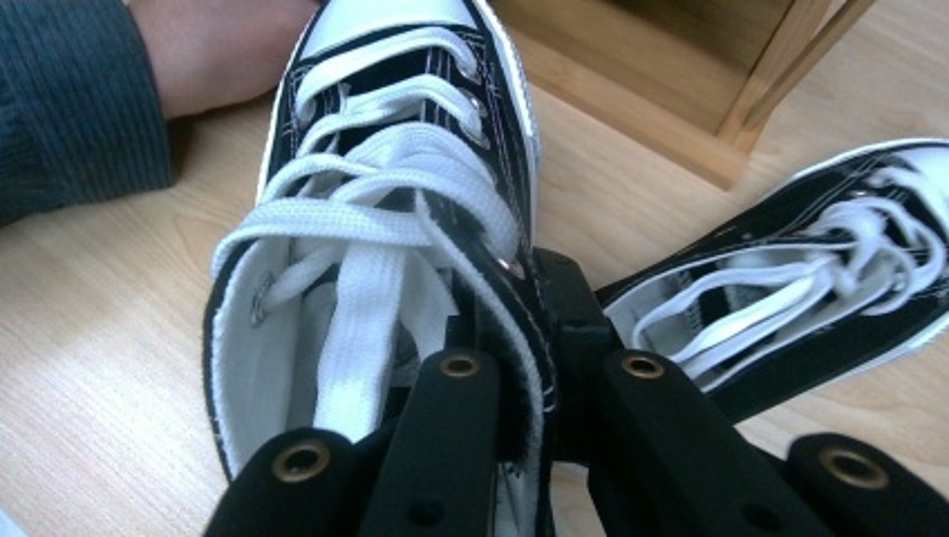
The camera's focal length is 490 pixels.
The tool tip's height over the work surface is 11.2 centimetres.
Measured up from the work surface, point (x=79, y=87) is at 6.5 centimetres.
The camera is 21.9 centimetres above the work surface.
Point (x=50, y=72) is 7.1 centimetres above the work surface.
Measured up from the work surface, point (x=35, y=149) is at 5.5 centimetres.
